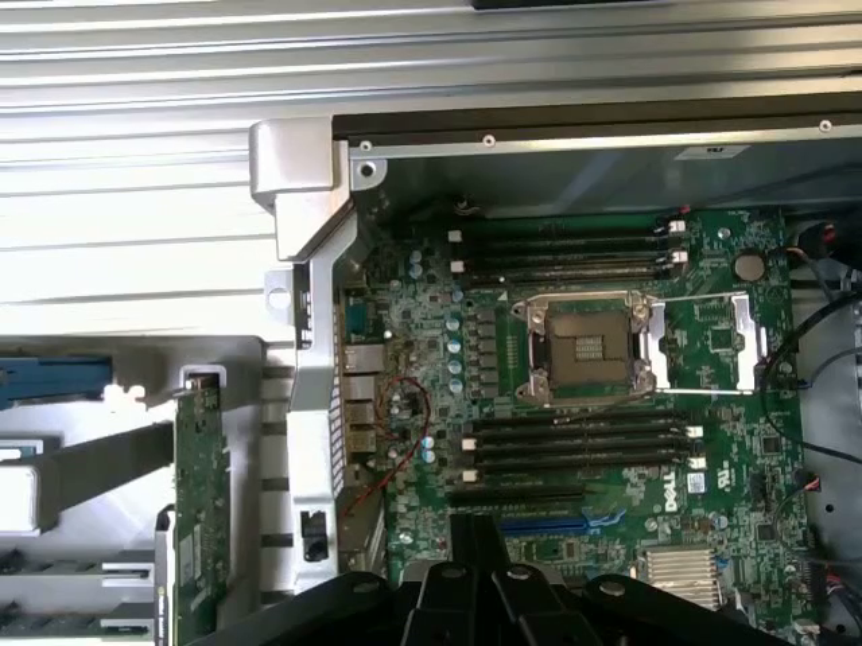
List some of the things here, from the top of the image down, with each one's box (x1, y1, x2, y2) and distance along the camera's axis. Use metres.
green motherboard: [342, 210, 814, 641]; 0.361 m
black cable: [758, 292, 862, 466]; 0.346 m
blue plastic part: [345, 303, 368, 335]; 0.357 m
blue plastic part: [0, 357, 113, 410]; 0.263 m
green circuit board card: [172, 375, 230, 646]; 0.320 m
blue plastic part: [500, 510, 625, 537]; 0.347 m
silver heat sink: [645, 548, 722, 610]; 0.347 m

